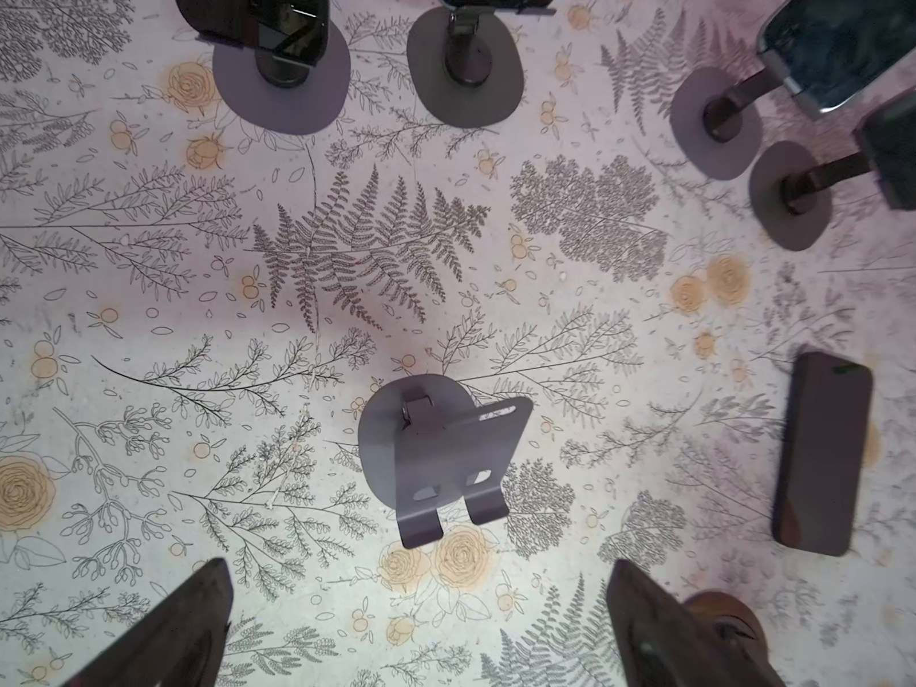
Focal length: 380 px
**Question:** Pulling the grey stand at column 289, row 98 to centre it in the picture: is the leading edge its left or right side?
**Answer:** right

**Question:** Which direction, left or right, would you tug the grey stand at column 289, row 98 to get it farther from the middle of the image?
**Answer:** left

